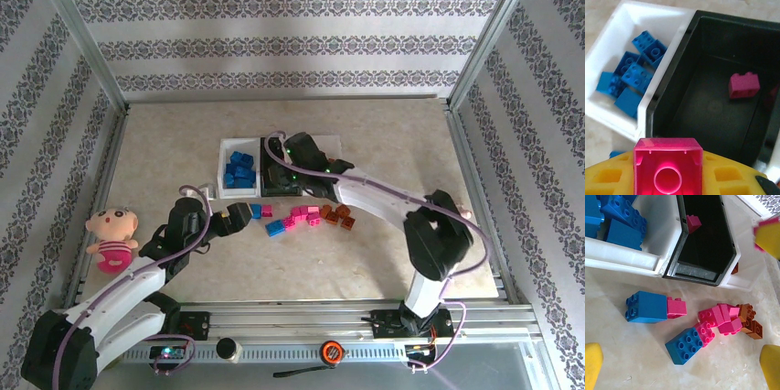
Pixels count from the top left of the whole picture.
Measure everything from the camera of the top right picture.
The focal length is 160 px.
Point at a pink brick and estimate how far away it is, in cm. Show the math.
Position in the image: (668, 162)
Edge pixels: (633, 166), (702, 166)
Size in pixels = 702 - 633 = 69 px
Actual size ≈ 3.0 cm
Depth = focal length * actual size / size in pixels = 160 * 3.0 / 69 = 7.0 cm
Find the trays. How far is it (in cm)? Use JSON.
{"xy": [650, 22], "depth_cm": 24.7}
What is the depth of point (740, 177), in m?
0.06
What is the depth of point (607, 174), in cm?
6.8
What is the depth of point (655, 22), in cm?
24.0
